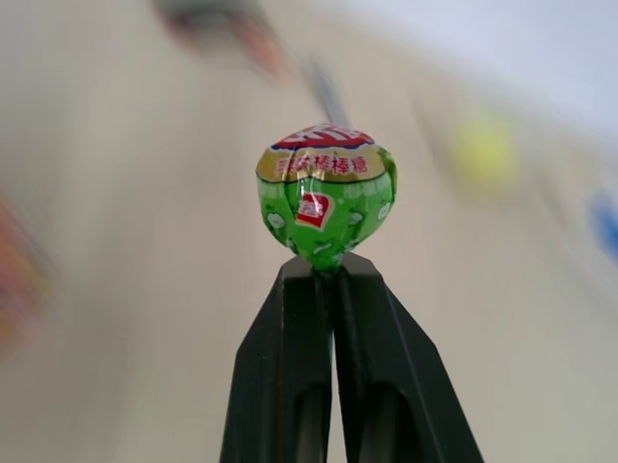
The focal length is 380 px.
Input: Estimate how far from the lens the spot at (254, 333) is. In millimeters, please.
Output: 70 millimeters
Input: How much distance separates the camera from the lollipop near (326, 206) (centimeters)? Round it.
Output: 7 centimeters
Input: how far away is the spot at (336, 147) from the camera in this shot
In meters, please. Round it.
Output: 0.08 meters
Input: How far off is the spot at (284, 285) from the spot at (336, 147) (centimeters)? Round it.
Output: 3 centimeters
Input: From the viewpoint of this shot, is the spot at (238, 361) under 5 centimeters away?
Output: No
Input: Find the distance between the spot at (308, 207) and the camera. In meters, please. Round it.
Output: 0.07 meters
